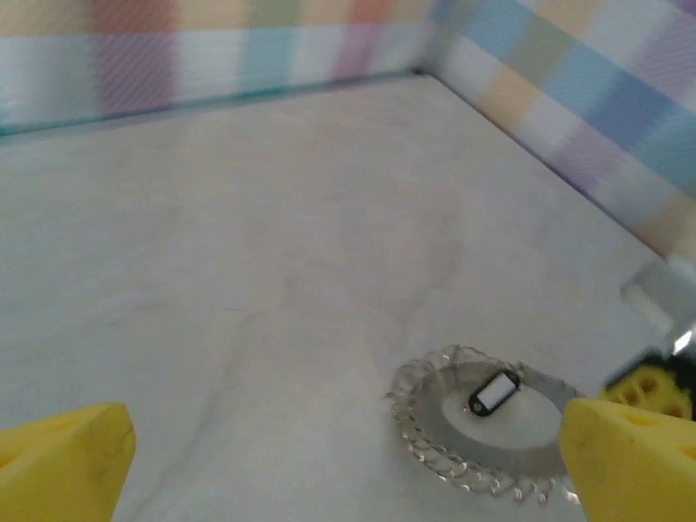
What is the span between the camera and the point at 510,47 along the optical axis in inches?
28.79

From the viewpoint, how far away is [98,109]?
0.465 meters

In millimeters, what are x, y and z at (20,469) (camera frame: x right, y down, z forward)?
(-50, 32, 65)

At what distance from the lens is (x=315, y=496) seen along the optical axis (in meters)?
0.287

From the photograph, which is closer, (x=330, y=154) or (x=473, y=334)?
(x=473, y=334)

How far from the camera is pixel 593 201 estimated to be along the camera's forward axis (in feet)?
2.364

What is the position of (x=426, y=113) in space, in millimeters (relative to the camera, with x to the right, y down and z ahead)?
(139, -243, 696)

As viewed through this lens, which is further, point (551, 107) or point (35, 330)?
point (551, 107)

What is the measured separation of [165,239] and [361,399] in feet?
0.723

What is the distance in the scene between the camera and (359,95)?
2.185 feet

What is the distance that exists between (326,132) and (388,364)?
338 mm

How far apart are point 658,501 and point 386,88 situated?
28.44 inches

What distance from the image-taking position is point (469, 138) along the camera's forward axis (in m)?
0.689

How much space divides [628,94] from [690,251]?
25.9 cm

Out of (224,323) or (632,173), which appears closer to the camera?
(224,323)

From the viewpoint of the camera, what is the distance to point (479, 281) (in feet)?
1.563

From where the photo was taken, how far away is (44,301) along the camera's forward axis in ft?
1.027
